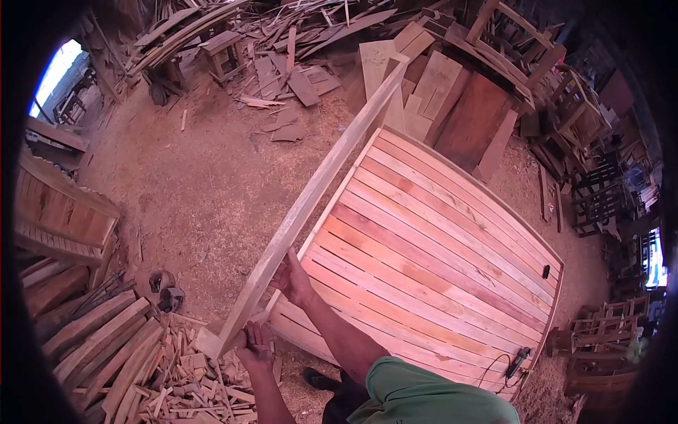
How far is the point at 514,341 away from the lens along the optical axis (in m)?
0.885

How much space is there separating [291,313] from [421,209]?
81.4 cm

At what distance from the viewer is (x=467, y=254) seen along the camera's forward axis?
102.6 centimetres

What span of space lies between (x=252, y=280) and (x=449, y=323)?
3.225 feet

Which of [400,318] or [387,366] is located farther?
[400,318]

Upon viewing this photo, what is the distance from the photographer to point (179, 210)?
1.203m

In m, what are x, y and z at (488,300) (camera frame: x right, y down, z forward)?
(0.826, 0.479, 0.980)

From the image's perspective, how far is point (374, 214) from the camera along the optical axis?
1045 millimetres

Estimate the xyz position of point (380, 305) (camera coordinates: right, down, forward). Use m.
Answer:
(0.160, 0.405, 0.934)

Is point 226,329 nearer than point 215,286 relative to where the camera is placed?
Yes

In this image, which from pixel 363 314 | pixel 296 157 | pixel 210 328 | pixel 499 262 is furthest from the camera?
pixel 296 157

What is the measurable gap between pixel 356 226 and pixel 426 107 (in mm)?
987

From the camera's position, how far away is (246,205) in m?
1.310

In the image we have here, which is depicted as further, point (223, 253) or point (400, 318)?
point (223, 253)

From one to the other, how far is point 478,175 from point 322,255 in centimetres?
128.7

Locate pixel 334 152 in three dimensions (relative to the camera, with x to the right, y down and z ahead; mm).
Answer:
(-29, -167, 545)

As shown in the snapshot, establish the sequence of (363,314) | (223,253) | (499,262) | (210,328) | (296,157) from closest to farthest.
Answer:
(210,328)
(363,314)
(499,262)
(223,253)
(296,157)

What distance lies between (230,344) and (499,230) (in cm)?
140.7

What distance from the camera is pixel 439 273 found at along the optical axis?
3.298 feet

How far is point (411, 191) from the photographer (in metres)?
1.089

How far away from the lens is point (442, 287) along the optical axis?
0.985 meters

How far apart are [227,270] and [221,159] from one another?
31.35 inches

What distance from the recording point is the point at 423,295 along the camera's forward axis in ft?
3.168
